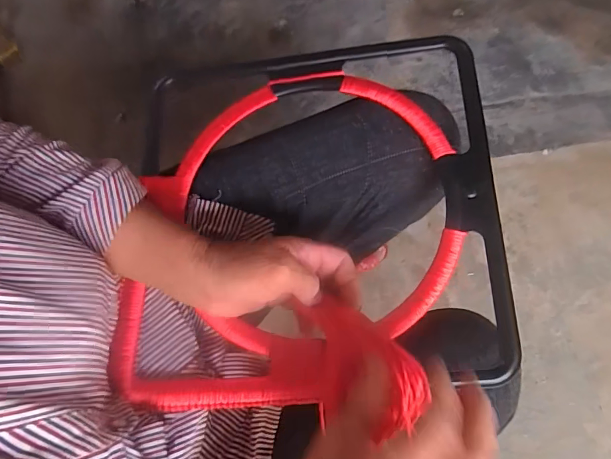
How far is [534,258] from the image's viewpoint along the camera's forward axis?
2.650ft

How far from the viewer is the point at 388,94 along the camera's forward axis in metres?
0.393

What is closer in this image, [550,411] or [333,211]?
[333,211]

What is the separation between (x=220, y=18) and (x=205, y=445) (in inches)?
41.29

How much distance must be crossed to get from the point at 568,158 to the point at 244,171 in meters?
0.783

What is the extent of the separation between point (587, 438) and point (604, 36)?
1.033 metres

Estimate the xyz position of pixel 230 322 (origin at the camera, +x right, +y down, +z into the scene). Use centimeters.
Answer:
(-6.2, 7.8, 35.4)

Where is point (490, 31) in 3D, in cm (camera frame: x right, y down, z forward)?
(48.4, -51.6, 106.5)

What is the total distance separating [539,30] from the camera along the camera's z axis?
1.058 metres

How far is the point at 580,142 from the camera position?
88.1 cm

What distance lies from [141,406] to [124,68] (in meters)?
0.944

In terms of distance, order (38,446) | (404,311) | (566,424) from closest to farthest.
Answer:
(38,446)
(404,311)
(566,424)

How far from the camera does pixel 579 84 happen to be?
0.998m

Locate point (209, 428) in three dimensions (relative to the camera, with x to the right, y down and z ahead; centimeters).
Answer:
(-8.1, 16.9, 35.8)

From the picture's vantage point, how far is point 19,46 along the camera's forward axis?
3.321 ft

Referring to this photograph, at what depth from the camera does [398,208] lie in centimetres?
41.8

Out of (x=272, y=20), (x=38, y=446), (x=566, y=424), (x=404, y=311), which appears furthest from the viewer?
(x=272, y=20)

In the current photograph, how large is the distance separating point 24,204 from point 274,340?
21.7 cm

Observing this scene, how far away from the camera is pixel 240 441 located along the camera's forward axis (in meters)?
0.359

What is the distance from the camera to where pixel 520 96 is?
3.202 ft

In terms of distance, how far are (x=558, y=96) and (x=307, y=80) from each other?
0.864m

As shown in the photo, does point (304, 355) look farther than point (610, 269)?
No

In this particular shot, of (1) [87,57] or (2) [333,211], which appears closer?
(2) [333,211]
